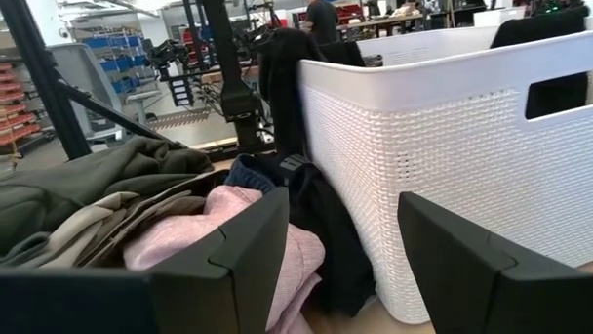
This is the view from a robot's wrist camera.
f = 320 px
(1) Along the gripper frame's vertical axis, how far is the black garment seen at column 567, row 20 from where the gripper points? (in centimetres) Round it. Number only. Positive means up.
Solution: 7
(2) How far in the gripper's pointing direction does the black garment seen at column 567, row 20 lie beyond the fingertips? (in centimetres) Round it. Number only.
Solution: 24
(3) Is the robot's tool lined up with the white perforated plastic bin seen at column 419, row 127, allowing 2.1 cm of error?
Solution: no
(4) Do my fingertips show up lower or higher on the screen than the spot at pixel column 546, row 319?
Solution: higher
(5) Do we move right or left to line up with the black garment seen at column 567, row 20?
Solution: right
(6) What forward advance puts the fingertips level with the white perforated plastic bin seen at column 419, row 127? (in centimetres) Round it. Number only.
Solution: 7
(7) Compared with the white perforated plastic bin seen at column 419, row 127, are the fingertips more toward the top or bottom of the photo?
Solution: bottom
